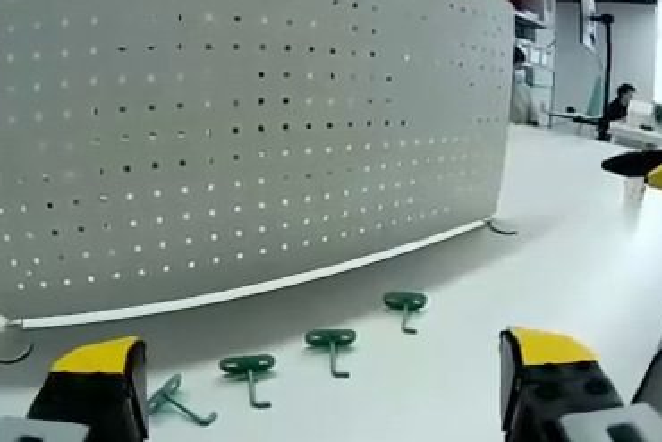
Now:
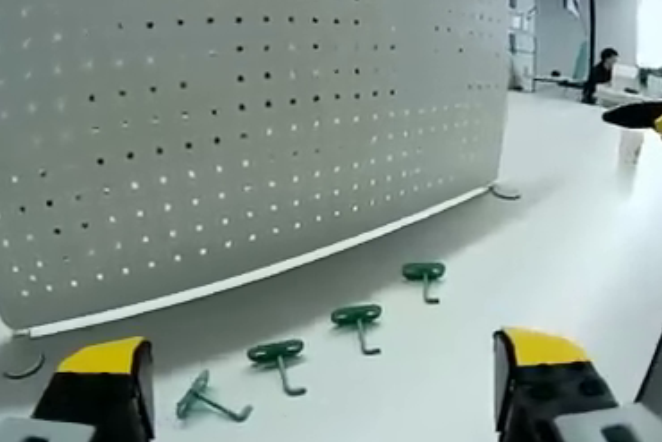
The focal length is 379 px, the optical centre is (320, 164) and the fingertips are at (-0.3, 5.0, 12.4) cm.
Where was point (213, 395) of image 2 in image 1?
[182, 398]
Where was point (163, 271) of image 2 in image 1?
[152, 279]
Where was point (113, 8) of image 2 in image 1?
[129, 26]
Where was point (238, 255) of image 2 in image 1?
[225, 271]
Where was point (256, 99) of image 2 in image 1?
[255, 122]
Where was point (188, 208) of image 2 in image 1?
[179, 222]
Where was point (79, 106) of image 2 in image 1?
[84, 117]
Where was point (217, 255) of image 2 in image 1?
[204, 269]
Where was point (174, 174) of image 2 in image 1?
[168, 189]
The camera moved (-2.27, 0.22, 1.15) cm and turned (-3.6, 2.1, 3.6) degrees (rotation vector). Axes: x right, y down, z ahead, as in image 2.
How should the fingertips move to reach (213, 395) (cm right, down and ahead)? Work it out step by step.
In image 1: (182, 398)
Lens distortion: too large to triangulate
Estimated depth ≈ 23.3 cm
Right of the camera ≈ -7.9 cm
Down from the camera ≈ 16.9 cm
Offset = (right, down, depth) - fingertips = (-7.9, 16.9, 23.3) - (-0.3, 5.0, 12.4) = (-7.6, 11.9, 10.9) cm
Between the fingers? no
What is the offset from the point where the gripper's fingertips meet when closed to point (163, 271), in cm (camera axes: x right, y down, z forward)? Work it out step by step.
In image 1: (152, 279)
Lens distortion: too large to triangulate
Estimated depth ≈ 32.3 cm
Right of the camera ≈ -14.6 cm
Down from the camera ≈ 9.9 cm
Offset = (right, down, depth) - fingertips = (-14.6, 9.9, 32.3) - (-0.3, 5.0, 12.4) = (-14.3, 4.9, 19.9) cm
Between the fingers? no
